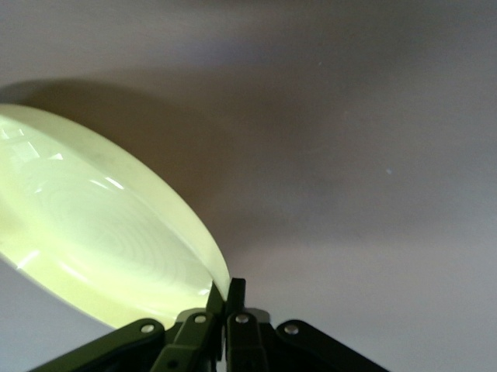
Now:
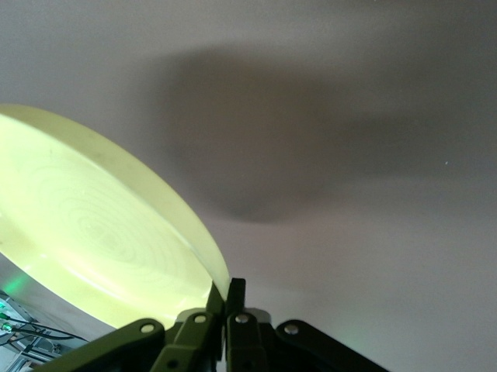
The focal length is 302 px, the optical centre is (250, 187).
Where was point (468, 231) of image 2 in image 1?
[413, 253]
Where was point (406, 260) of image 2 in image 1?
[340, 289]
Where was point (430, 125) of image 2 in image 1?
[368, 121]
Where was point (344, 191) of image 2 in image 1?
[252, 219]
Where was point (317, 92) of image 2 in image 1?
[185, 73]
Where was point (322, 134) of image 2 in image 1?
[207, 142]
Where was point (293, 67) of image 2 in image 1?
[133, 25]
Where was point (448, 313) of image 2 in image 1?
[387, 333]
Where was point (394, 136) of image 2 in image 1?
[316, 139]
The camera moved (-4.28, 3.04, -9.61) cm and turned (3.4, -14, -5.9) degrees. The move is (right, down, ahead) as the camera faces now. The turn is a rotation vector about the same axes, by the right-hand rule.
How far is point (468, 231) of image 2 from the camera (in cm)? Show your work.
In image 1: (413, 253)
Lens distortion: small
With the camera's turn undone = (413, 253) rotated by (-3.4, 14, 5.9) degrees = (519, 311)
Disparity in y = 311 - 231 = 80 px
Pixels from centre = 311 - 187 = 124 px
Depth = (focal length * move down - pixels from centre * move ahead) / disparity = (302 * 3.04 - 124 * (-9.61)) / 80 = (918.08 - (-1191.64)) / 80 = 2109.72 / 80 = 26.4 cm
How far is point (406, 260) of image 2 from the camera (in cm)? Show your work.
In image 1: (340, 289)
Lens distortion: small
With the camera's turn undone = (340, 289) rotated by (-3.4, 14, 5.9) degrees = (418, 336)
Disparity in y = 336 - 260 = 76 px
Pixels from centre = 336 - 187 = 149 px
Depth = (focal length * move down - pixels from centre * move ahead) / disparity = (302 * 3.04 - 149 * (-9.61)) / 76 = (918.08 - (-1431.89)) / 76 = 2349.97 / 76 = 30.9 cm
